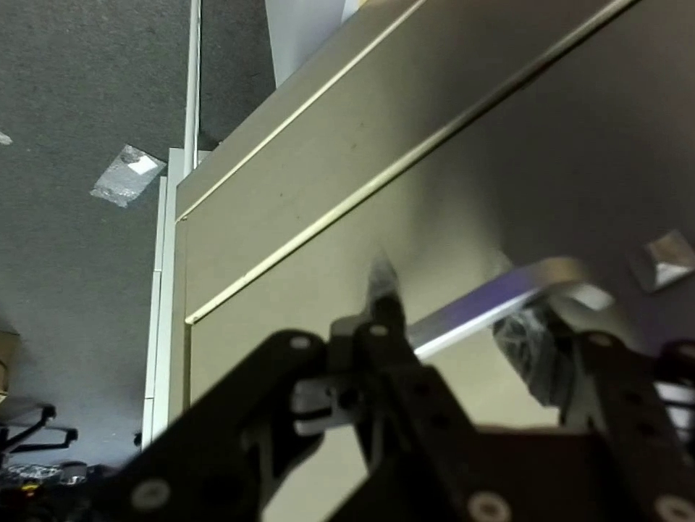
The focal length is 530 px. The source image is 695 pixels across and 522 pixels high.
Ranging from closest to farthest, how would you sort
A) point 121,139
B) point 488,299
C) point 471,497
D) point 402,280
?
point 471,497 < point 488,299 < point 402,280 < point 121,139

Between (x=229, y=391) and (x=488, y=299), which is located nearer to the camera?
(x=229, y=391)

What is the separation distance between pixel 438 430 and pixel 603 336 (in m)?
0.06

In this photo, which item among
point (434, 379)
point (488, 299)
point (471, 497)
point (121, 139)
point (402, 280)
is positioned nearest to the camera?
point (471, 497)

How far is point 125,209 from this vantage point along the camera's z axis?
5.513 feet

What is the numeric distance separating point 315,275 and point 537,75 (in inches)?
5.22

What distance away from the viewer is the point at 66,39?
1.20m

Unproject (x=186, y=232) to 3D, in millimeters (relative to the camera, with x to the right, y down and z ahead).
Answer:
(-110, -20, 361)

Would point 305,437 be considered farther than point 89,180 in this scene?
No

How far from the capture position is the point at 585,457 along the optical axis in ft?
0.29

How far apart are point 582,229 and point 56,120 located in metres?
1.50

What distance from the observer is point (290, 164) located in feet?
0.99

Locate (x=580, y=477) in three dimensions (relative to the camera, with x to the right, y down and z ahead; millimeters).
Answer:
(37, 35, 85)

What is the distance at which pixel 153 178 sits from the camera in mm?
1583

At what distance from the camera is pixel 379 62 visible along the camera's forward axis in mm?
278

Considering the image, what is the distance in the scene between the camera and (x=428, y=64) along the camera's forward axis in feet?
0.83

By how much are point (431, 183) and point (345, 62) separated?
0.361 feet

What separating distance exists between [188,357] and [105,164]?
138.2 centimetres

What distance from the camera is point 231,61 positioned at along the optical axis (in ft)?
4.39

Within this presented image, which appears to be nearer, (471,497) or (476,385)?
(471,497)

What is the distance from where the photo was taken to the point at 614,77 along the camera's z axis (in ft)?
0.62

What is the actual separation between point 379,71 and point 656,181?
0.15m

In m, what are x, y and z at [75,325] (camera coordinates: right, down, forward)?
(-1.125, 0.268, 2.193)
